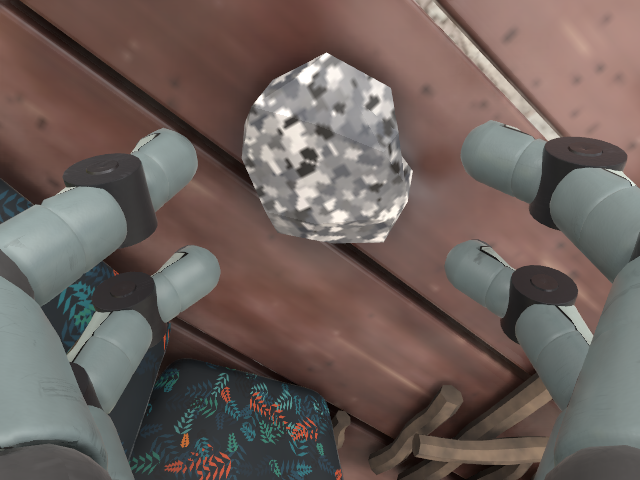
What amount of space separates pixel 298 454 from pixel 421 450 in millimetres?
59

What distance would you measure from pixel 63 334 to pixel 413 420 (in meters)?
0.168

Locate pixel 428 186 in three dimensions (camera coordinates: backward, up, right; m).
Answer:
(-0.168, 0.019, 0.039)

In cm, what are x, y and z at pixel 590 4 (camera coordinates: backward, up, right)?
(-13.5, 6.8, 7.8)

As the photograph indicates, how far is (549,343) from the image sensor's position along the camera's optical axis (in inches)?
4.22

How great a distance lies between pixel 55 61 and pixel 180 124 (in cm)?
4.1

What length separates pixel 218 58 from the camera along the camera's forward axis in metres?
0.145

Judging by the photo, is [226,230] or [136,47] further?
[226,230]

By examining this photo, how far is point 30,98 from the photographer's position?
0.153 metres

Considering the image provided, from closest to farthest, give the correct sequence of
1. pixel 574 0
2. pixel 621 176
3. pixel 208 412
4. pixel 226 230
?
pixel 621 176, pixel 574 0, pixel 226 230, pixel 208 412

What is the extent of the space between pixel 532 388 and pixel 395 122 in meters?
0.148

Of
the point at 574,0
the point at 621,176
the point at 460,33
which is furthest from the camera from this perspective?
the point at 460,33

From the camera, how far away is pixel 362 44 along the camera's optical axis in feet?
0.465

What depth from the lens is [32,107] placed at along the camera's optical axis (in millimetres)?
154

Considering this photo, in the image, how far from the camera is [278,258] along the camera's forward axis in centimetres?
18.7

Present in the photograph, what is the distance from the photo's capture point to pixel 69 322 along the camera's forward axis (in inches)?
6.04

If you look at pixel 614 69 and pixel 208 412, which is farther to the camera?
pixel 208 412

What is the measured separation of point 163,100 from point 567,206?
0.404 ft

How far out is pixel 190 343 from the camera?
8.48 inches

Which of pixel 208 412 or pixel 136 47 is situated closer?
pixel 136 47

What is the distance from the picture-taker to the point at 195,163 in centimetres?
12.2

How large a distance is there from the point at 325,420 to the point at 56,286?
0.162 metres

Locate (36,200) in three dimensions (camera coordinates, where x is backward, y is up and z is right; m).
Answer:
(-0.174, 0.015, -0.106)
